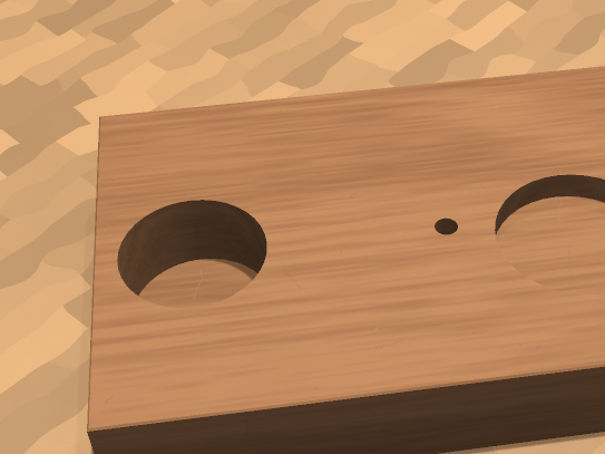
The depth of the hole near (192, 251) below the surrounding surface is 0.024 m.
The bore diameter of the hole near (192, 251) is 0.040 m.
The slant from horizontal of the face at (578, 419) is 90 deg.
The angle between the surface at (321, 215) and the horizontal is 0 deg.
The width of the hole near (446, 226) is 0.006 m.
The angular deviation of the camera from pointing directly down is 45 deg.
